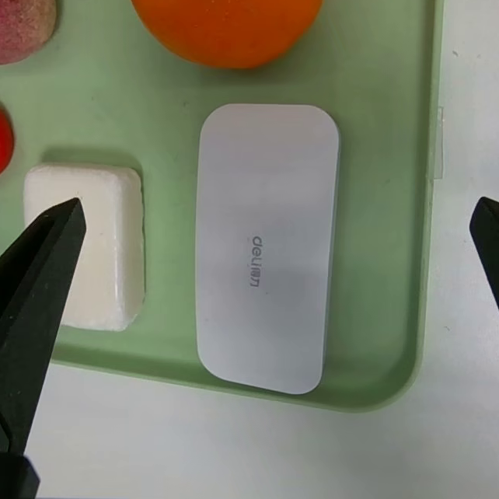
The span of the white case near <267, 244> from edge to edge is 6.1 centimeters.
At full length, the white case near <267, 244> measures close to 12.9 centimeters.
